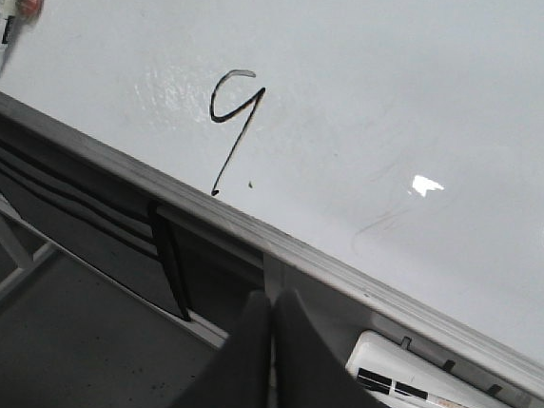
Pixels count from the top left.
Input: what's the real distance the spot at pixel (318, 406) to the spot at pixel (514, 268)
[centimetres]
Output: roughly 25.8 cm
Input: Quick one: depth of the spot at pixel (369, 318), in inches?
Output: It's 17.1 in away.
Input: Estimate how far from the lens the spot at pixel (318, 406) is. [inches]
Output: About 2.7 in from the camera.
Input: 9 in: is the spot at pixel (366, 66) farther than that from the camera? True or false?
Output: True
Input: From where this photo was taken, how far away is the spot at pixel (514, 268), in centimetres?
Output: Roughly 28.4 cm.
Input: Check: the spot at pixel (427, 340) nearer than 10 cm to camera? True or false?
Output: False
